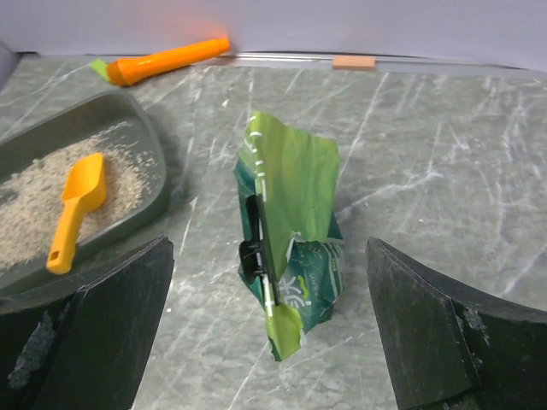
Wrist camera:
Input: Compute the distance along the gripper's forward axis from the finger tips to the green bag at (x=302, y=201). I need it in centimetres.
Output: about 14.6 cm
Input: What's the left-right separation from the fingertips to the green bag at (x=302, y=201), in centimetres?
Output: 2.8 cm to the right
